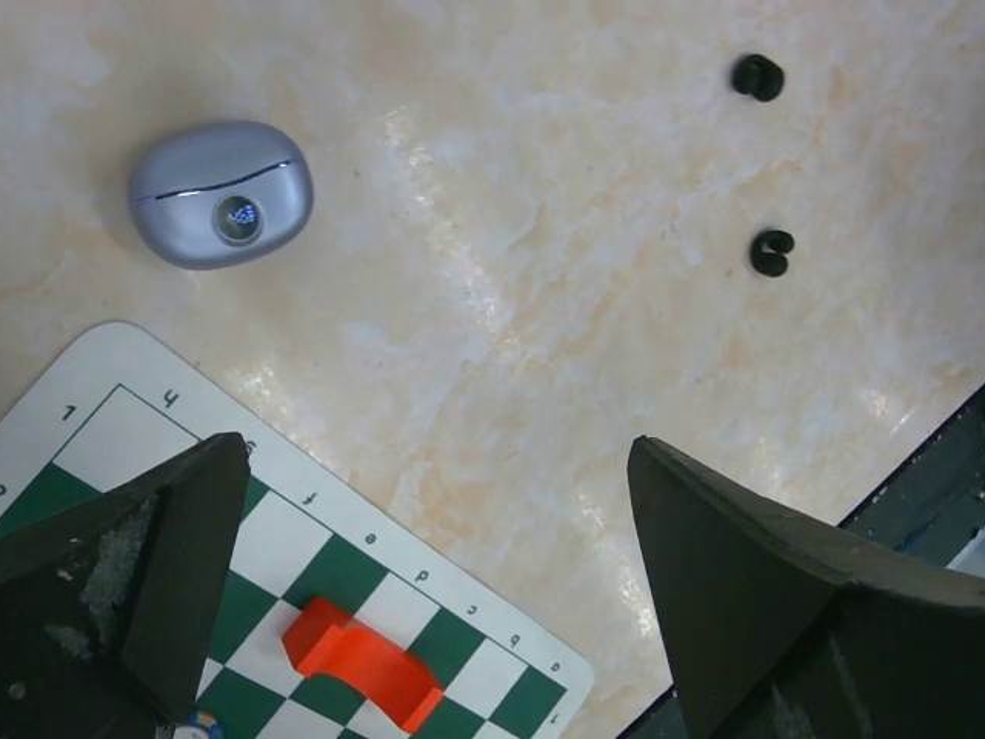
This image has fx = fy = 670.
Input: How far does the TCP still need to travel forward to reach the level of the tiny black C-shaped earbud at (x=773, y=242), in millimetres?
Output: 211
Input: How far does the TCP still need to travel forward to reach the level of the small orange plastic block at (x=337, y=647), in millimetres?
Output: 15
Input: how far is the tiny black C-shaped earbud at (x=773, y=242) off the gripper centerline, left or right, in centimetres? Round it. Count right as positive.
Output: +19
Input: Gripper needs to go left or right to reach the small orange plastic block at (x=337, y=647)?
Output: left
